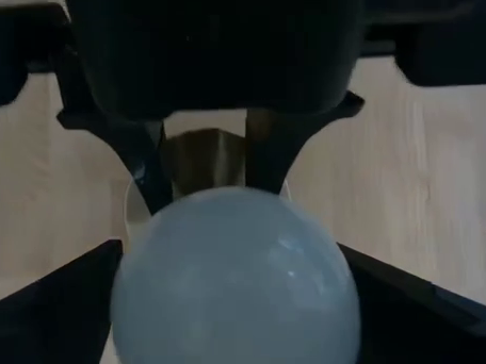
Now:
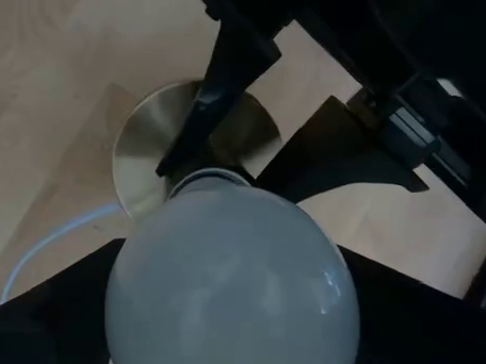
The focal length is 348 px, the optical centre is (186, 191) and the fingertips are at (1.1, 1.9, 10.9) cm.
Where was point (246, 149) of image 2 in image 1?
[236, 169]
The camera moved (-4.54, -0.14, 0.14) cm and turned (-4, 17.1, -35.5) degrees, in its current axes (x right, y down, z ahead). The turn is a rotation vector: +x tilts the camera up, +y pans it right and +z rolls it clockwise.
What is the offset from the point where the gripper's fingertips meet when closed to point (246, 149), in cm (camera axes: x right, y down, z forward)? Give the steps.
In image 1: (236, 169)
Lens distortion: small
Without the rotation = (236, 169) rotated by (4, -17.1, 35.5) degrees = (149, 148)
Parallax in x = 149 - 246 = -97 px
Pixels from centre = 149 - 186 = -37 px
Depth = (focal length * move right - pixels from centre * move ahead) / parallax = (348 * (-4.54) - (-37) * 0.14) / (-97) = (-1579.92 - (-5.18)) / (-97) = -1574.74 / (-97) = 16.2 cm
Right of the camera = (x - centre x) * depth / focal length = (246 - 186) * 16.2 / 348 = 2.8 cm
Down from the camera = (y - centre y) * depth / focal length = (149 - 191) * 16.2 / 348 = -2.0 cm
Offset = (right, down, depth) - fingertips = (2.8, -2.0, 16.2) - (1.1, 1.9, 10.9) = (1.7, -3.9, 5.3) cm
Would the fingertips close on that exact spot? no
